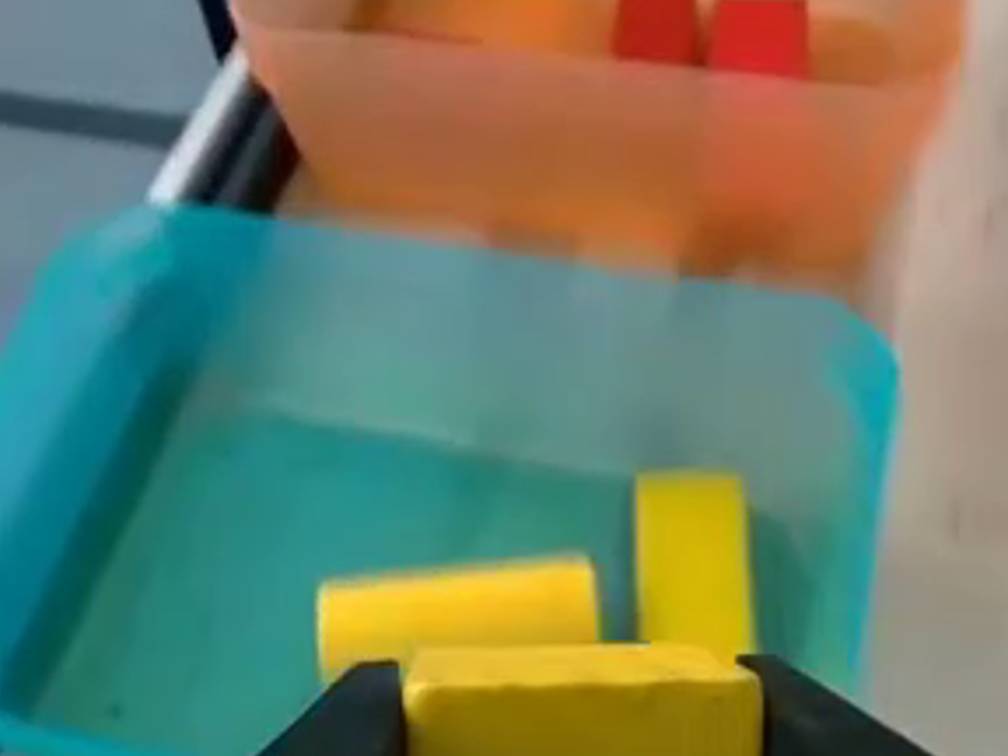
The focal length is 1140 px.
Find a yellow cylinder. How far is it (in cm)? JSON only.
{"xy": [505, 603], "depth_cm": 24.2}
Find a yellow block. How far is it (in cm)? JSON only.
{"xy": [582, 743], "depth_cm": 9.0}
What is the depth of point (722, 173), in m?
0.29
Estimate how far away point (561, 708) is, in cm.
9.0
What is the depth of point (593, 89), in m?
0.27
